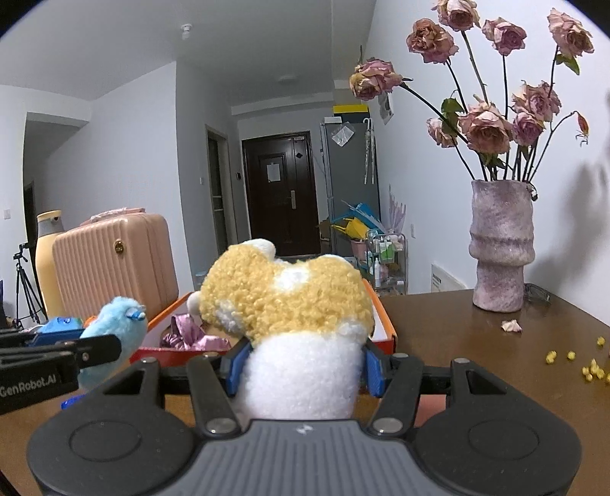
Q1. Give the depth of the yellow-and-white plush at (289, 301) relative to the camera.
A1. 12.3 centimeters, roughly.

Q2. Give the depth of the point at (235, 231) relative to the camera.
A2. 410.5 centimeters, roughly.

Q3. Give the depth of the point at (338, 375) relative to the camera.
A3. 10.4 centimeters, roughly.

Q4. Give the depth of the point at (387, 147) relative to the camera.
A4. 218.3 centimeters, roughly.

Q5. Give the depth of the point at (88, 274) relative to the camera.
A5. 49.0 centimeters, roughly.

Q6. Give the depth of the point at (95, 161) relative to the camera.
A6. 247.9 centimeters, roughly.

